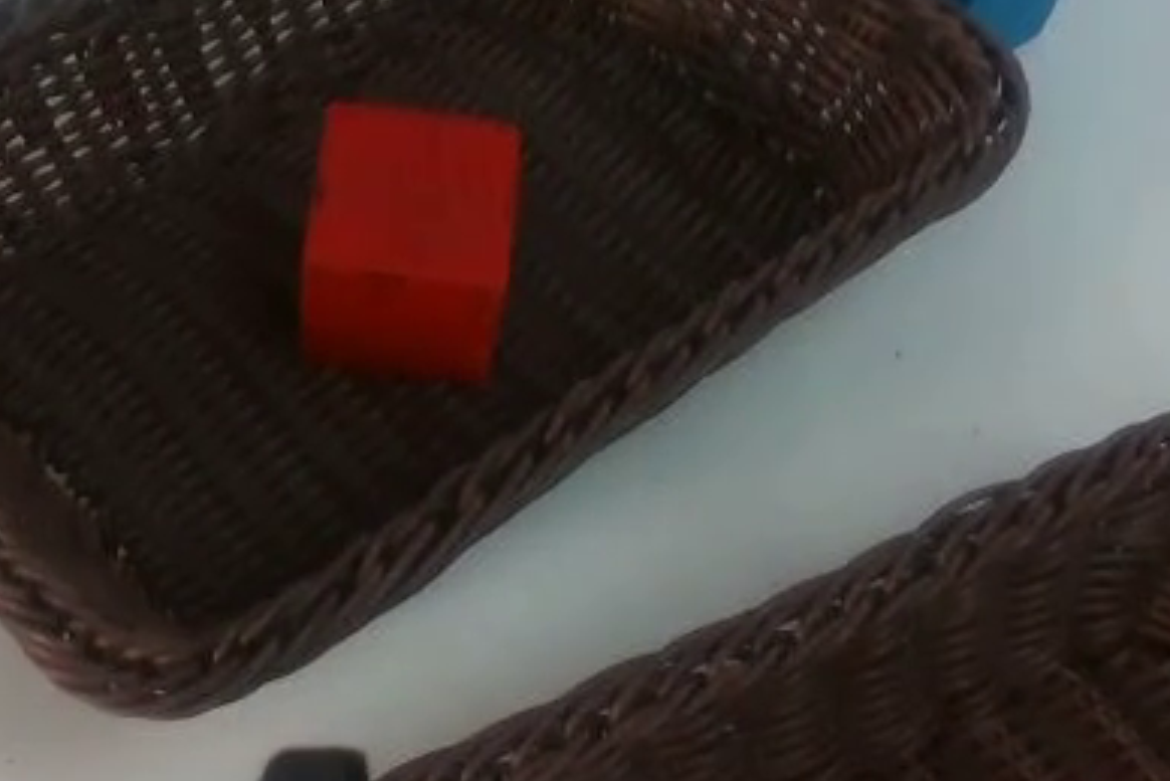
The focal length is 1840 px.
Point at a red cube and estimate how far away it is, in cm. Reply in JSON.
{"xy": [417, 197], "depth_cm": 44.7}
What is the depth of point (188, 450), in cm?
46.7
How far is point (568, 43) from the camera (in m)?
0.549
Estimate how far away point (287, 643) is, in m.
0.382
